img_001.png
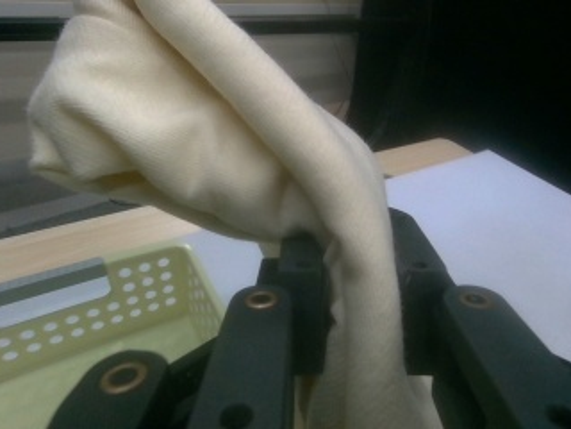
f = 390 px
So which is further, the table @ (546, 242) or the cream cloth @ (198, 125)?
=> table
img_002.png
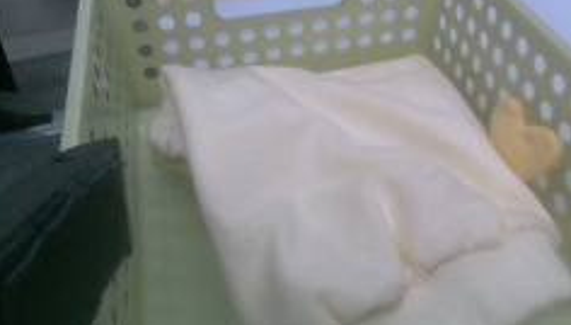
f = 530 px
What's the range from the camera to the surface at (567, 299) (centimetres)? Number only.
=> 17.1
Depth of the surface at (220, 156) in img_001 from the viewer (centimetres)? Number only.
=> 9.1
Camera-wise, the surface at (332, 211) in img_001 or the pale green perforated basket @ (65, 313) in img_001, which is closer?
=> surface at (332, 211) in img_001
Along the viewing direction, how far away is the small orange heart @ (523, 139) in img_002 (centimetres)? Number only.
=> 23.2
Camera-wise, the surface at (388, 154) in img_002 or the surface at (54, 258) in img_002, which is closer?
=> surface at (54, 258) in img_002
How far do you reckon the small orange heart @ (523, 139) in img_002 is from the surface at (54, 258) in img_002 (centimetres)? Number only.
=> 21.3
